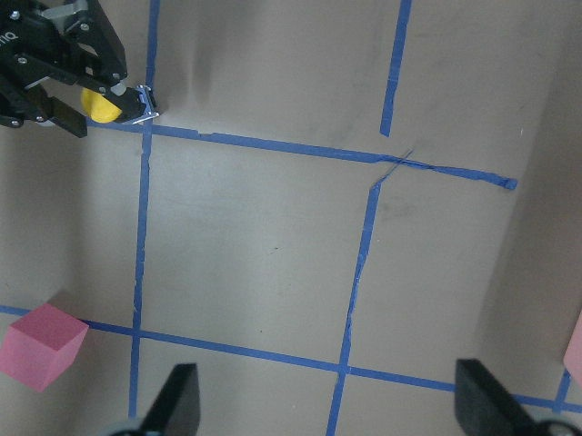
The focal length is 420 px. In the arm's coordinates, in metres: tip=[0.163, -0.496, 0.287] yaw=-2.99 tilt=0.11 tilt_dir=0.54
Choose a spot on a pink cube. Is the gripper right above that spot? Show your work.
Pink cube: pixel (41, 345)
Where the gripper would land: (334, 233)
Gap right in the picture ≈ -0.307 m
Gap up in the picture ≈ -0.110 m
Picture right, in the arm's axes = (cos(yaw), sin(yaw)) = (cos(-2.99), sin(-2.99)) = (-0.989, -0.151)
Picture up, in the arm's axes = (-sin(yaw), cos(yaw)) = (0.151, -0.989)
Move = gap right × picture right + gap up × picture up = -0.307 × (-0.989, -0.151) + (-0.110) × (0.151, -0.989) = (0.287, 0.155) m
Goal = tip + move = (0.163, -0.496) + (0.287, 0.155) = (0.450, -0.341) m
Length of the move = √(0.287² + 0.155²) = 0.326 m
Lined up (within 0.02 m)? 0.326 ≥ 0.02, so no
